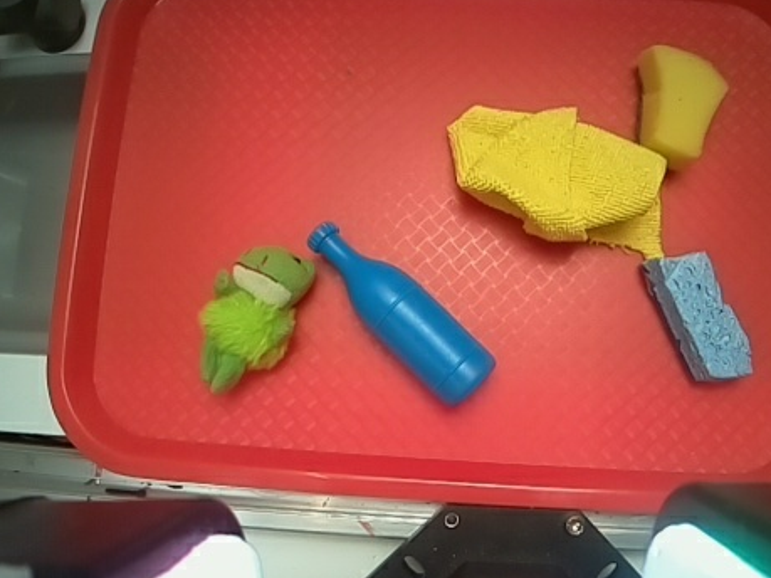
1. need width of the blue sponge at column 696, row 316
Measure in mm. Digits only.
30
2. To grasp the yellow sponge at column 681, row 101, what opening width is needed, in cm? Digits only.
4
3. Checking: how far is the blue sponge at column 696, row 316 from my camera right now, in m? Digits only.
0.27
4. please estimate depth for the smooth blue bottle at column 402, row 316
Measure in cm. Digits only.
27
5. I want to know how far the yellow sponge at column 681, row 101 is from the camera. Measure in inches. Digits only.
11
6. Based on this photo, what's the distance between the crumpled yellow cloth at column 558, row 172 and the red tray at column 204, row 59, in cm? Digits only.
21
